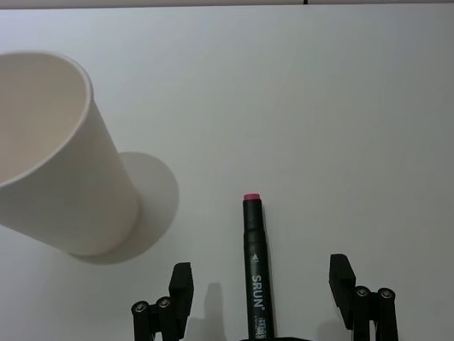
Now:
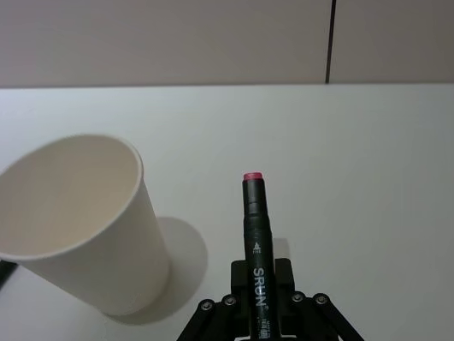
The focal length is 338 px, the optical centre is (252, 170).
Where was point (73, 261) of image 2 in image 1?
[18, 199]
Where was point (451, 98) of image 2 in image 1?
[439, 21]
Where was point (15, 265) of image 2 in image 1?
out of view
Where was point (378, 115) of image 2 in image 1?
[360, 40]
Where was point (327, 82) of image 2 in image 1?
[305, 2]
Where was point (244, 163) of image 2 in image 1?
[216, 94]
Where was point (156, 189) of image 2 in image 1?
[121, 124]
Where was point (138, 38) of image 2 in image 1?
out of view
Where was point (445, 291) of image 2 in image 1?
[421, 220]
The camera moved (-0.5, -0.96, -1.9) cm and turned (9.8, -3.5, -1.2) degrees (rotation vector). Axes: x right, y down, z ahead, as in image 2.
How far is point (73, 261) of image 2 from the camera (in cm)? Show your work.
In image 1: (18, 199)
Lens distortion: small
With the camera's turn undone = (18, 199) rotated by (-9.8, 3.5, 1.2) degrees = (40, 252)
Shift in x = 40 - 73 = -33 px
Pixels from centre = 40 - 252 = -212 px
Depth = (focal length * move right - pixels from centre * move ahead) / shift = (338 * (-0.5) - (-212) * (-1.9)) / (-33) = (-169 - 402.8) / (-33) = -571.8 / (-33) = 17.3 cm
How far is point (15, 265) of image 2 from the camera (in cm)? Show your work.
In image 1: out of view, so can't triangulate
Depth ~ 28.3 cm
